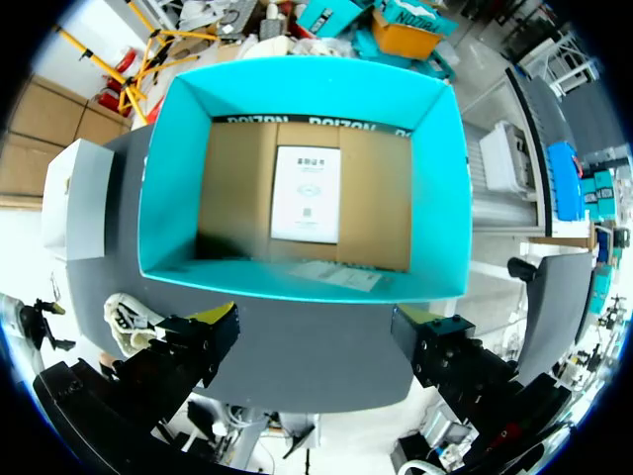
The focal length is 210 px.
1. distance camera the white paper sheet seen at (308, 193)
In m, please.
0.345
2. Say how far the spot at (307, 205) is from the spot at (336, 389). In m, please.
0.381
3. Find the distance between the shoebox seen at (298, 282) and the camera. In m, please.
0.235
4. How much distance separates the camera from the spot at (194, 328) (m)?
0.068
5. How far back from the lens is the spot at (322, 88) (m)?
0.250
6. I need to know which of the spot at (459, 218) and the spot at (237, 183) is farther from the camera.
spot at (237, 183)
